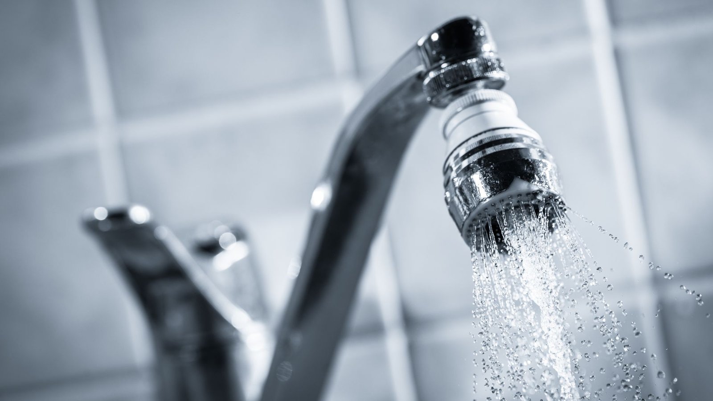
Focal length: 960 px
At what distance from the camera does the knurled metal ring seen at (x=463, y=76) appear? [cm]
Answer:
30.1cm
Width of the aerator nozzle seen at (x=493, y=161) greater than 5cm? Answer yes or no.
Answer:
no
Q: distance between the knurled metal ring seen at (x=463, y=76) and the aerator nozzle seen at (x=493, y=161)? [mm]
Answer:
32mm
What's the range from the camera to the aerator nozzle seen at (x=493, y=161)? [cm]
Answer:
28.6cm
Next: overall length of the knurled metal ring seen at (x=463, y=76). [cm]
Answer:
2.7cm
